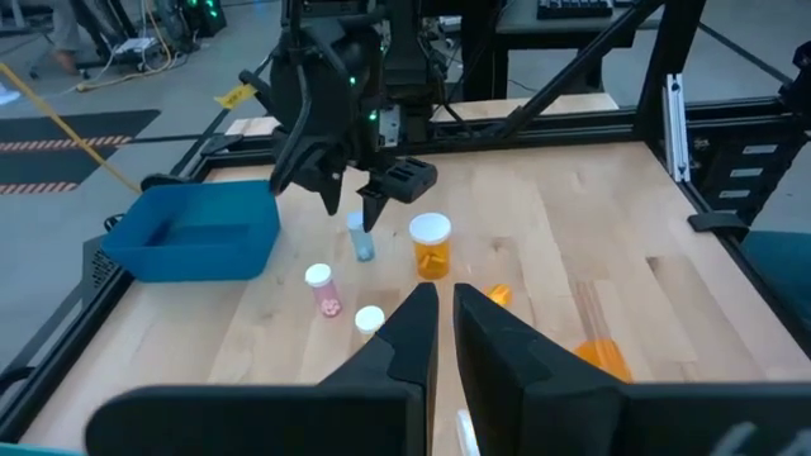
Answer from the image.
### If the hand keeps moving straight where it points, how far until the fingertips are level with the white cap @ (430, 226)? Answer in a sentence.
In the pointing direction, the distance still to close between the jaws and the white cap @ (430, 226) is 12.8 inches.

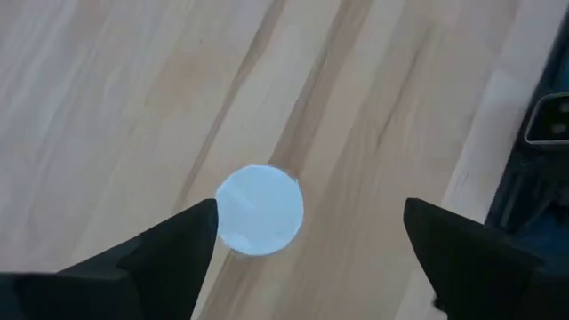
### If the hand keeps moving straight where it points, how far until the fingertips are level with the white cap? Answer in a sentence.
In the pointing direction, the distance still to close between the jaws and the white cap is 1.2 inches.

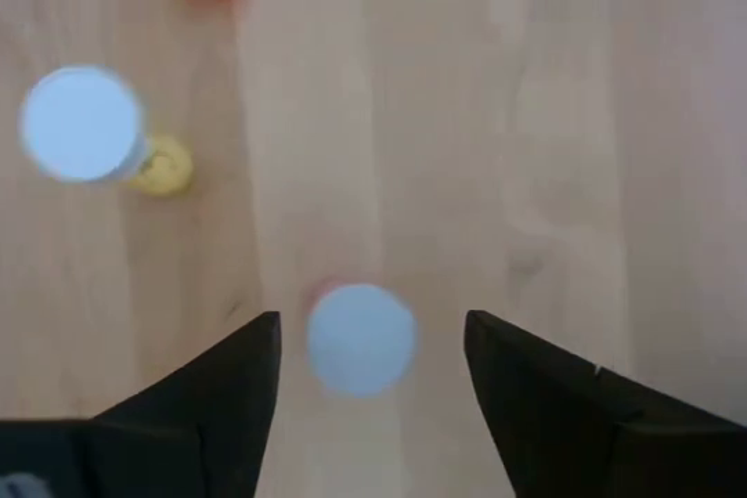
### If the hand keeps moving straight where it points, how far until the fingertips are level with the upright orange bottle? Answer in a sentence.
In the pointing direction, the distance still to close between the jaws and the upright orange bottle is 0.3 inches.

